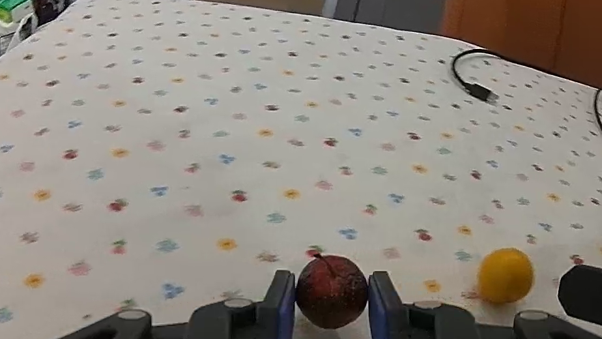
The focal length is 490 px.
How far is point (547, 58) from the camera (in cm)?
62.2
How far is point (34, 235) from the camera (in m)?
0.171
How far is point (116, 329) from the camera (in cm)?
8.6
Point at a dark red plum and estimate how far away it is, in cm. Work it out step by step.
Position in the image: (332, 291)
Opposite edges: (327, 329), (336, 255)
Apparent size = √((336 - 327)² + (329 - 255)²) = 75 px
Actual size ≈ 2.3 cm
Distance = focal length × actual size / apparent size = 490 × 2.3 / 75 = 15.0 cm
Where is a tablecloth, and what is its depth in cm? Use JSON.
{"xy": [143, 137], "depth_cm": 24.0}
